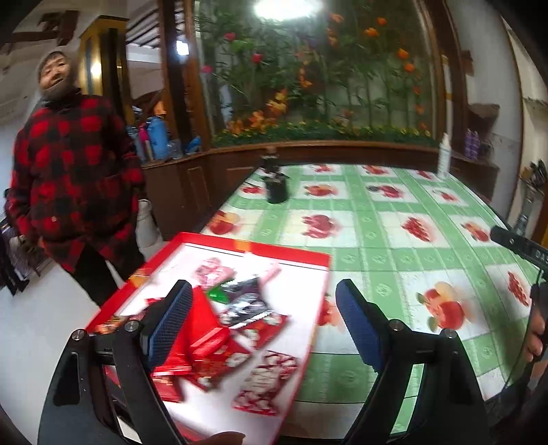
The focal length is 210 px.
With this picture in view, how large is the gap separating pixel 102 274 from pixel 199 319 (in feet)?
2.357

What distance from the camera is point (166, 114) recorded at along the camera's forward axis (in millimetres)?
1369

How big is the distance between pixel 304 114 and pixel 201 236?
127.2 cm

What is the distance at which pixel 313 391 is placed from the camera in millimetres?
153

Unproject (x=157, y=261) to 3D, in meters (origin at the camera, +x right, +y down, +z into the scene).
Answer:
(-0.173, 0.060, 0.310)

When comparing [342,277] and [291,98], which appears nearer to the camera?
[342,277]

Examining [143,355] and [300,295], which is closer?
[143,355]

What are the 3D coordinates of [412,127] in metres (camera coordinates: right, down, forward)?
(1.070, -0.699, 1.129)

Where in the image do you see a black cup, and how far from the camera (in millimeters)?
(276,187), 496 millimeters

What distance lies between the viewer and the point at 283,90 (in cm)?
120.8

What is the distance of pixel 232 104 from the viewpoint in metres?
1.352

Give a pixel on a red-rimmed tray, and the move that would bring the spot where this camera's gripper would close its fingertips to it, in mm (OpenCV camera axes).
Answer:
(322, 291), offset (74, 49, 119)

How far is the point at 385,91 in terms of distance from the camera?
1075 mm

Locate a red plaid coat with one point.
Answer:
[69, 178]

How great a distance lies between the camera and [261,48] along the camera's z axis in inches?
42.17

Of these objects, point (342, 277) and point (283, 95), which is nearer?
point (342, 277)

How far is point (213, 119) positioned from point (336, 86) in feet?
3.032

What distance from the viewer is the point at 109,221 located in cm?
55.5

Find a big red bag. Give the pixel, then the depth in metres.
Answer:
(202, 339), 0.180 metres

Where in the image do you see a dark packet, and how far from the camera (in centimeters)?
(247, 305), 20.4 centimeters

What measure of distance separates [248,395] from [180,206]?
161.2 cm

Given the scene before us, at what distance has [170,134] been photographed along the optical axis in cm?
145.0
